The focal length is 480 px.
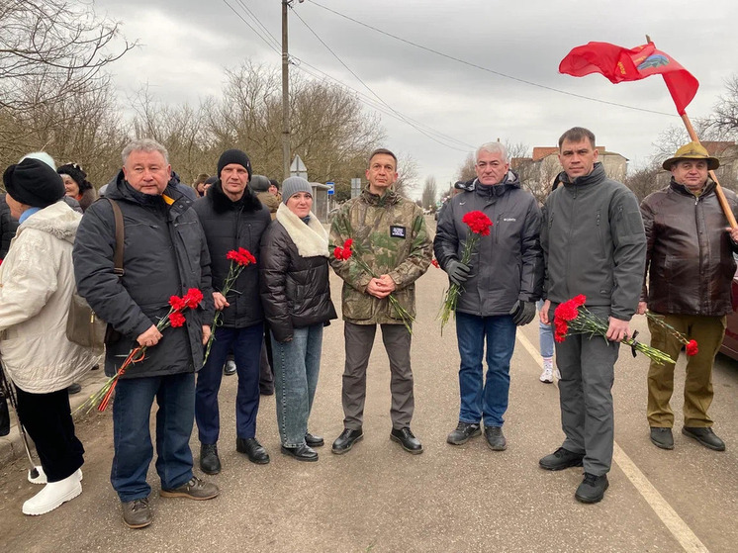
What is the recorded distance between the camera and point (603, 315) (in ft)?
10.8

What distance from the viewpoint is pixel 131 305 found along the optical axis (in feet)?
8.87

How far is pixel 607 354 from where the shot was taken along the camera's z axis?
129 inches

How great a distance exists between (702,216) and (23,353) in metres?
4.86

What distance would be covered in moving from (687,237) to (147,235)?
395 cm

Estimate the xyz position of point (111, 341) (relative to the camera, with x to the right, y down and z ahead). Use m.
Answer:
(-1.50, 0.38, 2.81)

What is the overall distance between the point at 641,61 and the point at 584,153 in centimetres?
112

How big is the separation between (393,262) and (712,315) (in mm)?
2550

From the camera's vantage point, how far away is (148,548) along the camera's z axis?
8.73ft

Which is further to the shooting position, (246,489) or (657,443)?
(657,443)

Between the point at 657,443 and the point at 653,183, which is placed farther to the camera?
the point at 653,183

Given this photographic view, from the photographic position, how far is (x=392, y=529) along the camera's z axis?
9.23 ft

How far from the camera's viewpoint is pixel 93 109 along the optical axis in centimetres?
954

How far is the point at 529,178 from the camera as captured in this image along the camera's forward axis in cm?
3738

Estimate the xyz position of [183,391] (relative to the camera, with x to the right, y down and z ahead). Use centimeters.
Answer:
(-121, 75, 315)

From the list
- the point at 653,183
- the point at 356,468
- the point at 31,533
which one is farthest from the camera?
the point at 653,183

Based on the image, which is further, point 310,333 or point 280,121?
point 280,121

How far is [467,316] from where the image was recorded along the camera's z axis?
394cm

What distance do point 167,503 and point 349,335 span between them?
169 centimetres

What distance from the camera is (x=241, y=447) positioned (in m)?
3.75

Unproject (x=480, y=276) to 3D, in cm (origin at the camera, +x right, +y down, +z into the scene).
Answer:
(88, 0, 381)

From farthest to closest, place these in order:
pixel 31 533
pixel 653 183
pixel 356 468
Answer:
pixel 653 183, pixel 356 468, pixel 31 533

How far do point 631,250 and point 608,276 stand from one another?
23cm
